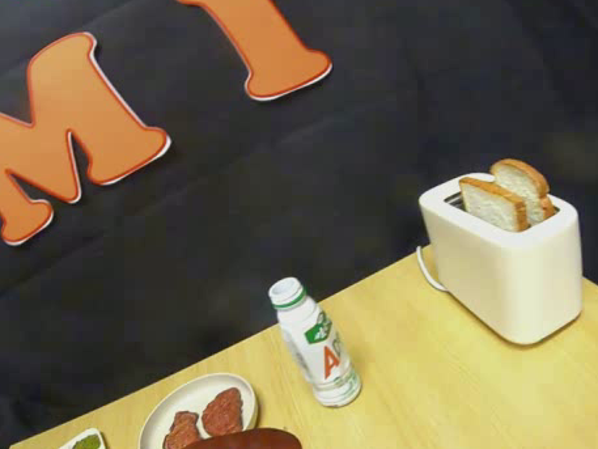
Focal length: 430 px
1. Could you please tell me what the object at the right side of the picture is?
It is a white toaster with slices of bread in it.
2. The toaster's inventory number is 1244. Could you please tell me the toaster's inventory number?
1244
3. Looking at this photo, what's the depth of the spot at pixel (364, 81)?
69.8 cm
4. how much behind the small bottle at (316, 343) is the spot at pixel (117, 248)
21.5 cm
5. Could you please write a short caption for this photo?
Breakfast items are laid out on a light wooden table in front of a dark backdrop with orange letters.
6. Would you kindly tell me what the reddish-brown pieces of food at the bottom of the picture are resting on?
They are resting on a pale round plate.
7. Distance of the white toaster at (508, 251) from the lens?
40.1 cm
